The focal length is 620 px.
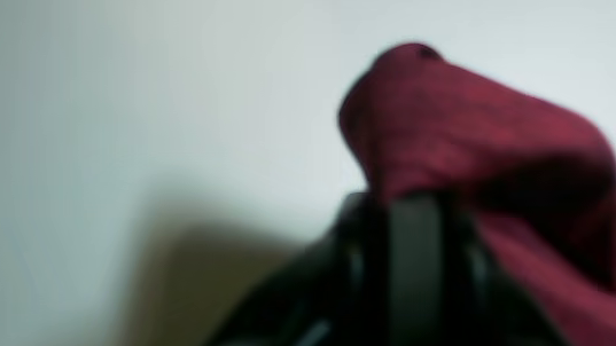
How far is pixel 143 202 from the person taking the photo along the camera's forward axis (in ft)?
0.47

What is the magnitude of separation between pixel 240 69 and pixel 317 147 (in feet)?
0.09

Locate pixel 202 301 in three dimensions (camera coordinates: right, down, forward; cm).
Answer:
(-2.2, 2.8, 13.6)

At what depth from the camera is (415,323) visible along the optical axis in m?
0.09

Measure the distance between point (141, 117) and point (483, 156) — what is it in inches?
3.04

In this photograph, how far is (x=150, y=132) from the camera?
149 millimetres

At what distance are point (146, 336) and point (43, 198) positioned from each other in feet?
0.12

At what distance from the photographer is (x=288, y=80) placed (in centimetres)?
16.1

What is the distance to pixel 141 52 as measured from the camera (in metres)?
0.16

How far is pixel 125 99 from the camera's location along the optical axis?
151 millimetres

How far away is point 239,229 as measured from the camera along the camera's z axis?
0.473 feet

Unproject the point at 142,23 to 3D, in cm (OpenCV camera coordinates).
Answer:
(-3.8, -3.4, 15.9)

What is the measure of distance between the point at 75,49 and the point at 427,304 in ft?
0.34

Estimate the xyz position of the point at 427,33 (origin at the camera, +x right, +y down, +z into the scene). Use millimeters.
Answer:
(33, -37, 175)

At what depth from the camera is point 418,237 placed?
0.10 meters

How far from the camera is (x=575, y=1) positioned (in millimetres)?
191

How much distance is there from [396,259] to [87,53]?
0.306 feet
